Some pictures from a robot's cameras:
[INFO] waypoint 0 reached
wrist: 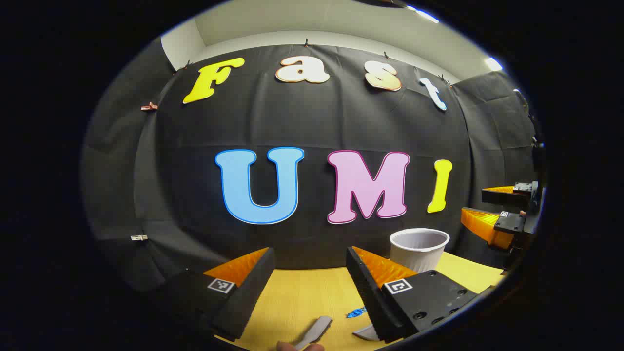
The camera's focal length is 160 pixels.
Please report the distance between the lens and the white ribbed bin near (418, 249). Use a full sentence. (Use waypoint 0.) Along the camera's viewing axis, the white ribbed bin near (418, 249) is 12.1 inches out.
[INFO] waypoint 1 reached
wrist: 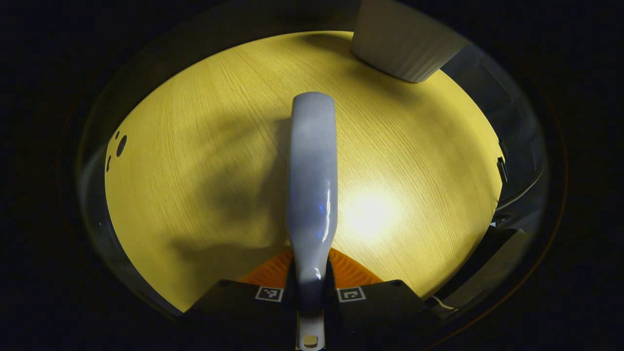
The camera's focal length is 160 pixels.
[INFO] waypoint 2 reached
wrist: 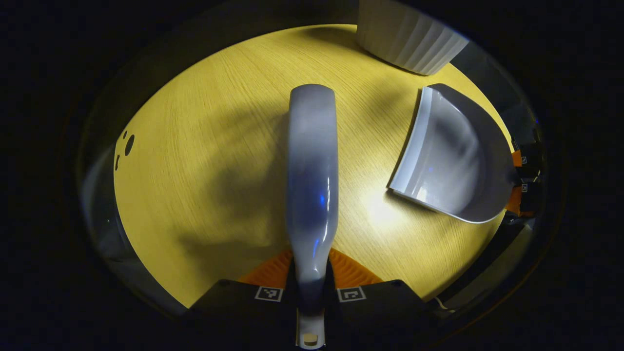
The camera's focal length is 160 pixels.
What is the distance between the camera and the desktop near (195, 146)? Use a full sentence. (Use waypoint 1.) Along the camera's viewing axis, the desktop near (195, 146) is 4.6 inches out.
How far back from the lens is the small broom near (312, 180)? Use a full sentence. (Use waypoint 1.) The camera sees the small broom near (312, 180) at a depth of 3.8 inches.
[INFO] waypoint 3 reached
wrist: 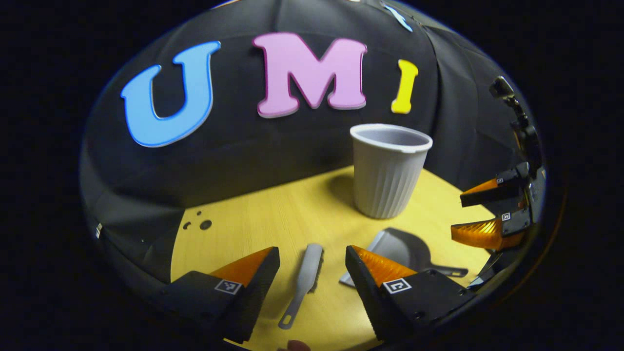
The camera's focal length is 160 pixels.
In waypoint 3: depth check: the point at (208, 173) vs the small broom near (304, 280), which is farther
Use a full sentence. In terms of distance to the camera, between the point at (208, 173) and the small broom near (304, 280) the larger belongs to the point at (208, 173).
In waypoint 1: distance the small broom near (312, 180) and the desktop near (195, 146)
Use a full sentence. The estimated distance from the desktop near (195, 146) to the small broom near (312, 180) is 4.7 inches.
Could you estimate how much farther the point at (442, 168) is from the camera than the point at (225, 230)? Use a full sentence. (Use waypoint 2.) The difference in camera distance, the point at (442, 168) minus the point at (225, 230), is 0.8 inches.
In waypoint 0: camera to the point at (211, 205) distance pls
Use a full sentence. The photo places the point at (211, 205) at a depth of 17.2 inches.
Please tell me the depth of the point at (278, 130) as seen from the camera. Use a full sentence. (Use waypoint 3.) The point at (278, 130) lies at roughly 13.8 inches from the camera.
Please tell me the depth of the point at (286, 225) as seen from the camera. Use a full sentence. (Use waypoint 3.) In camera coordinates, the point at (286, 225) has a depth of 15.5 inches.
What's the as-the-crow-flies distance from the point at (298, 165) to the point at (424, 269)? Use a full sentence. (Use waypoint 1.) The point at (298, 165) and the point at (424, 269) are 8.2 inches apart.
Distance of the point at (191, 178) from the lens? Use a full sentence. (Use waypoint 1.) The distance between the lens and the point at (191, 178) is 4.4 inches.
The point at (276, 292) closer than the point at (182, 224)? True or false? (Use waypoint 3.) True
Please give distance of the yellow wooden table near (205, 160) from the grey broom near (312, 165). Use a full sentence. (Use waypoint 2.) The Euclidean distance from the yellow wooden table near (205, 160) to the grey broom near (312, 165) measures 4.1 inches.
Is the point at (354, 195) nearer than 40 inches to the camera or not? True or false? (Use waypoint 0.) True
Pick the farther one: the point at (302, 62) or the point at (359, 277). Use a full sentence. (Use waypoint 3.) Out of the point at (302, 62) and the point at (359, 277), the one further from the camera is the point at (302, 62).
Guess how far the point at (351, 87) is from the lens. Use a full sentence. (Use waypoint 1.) Looking through the camera, the point at (351, 87) is about 6.1 inches away.
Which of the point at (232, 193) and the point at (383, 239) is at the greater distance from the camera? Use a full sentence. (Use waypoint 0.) Between the point at (232, 193) and the point at (383, 239), the object deeper in the scene is the point at (383, 239).
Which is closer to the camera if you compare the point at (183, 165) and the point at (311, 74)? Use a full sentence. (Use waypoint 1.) From the camera's viewpoint, the closer of the point at (183, 165) and the point at (311, 74) is the point at (183, 165).
